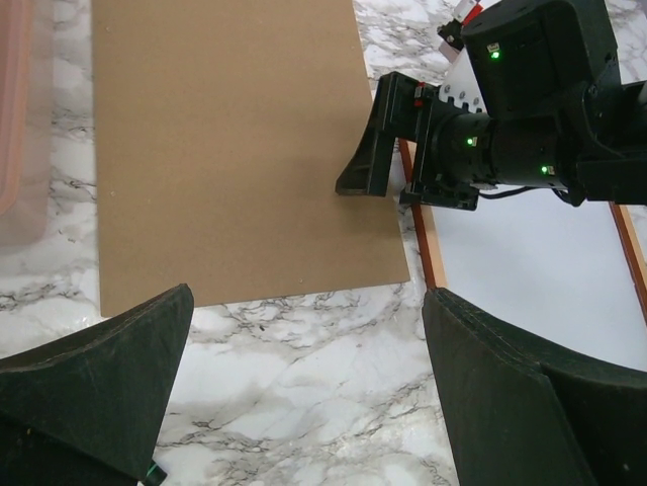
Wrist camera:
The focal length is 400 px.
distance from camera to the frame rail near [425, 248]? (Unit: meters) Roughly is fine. 0.44 meters
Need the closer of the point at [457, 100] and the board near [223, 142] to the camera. the point at [457, 100]
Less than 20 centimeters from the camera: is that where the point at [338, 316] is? no
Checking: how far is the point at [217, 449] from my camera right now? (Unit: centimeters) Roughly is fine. 34 centimeters
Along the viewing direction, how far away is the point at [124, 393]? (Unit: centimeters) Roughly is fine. 10 centimeters
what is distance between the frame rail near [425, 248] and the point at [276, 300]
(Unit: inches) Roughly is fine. 7 inches
